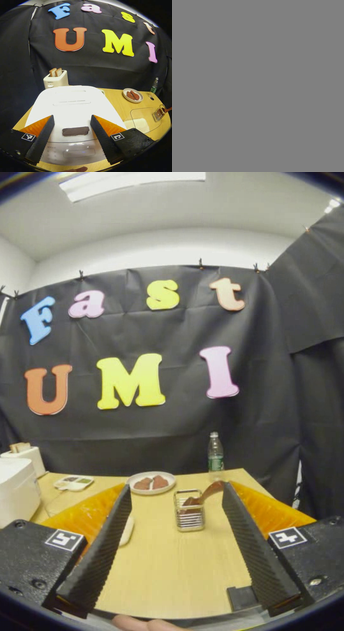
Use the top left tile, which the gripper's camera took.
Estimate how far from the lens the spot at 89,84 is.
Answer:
Somewhere near 729mm.
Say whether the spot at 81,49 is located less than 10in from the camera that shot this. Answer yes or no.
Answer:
no
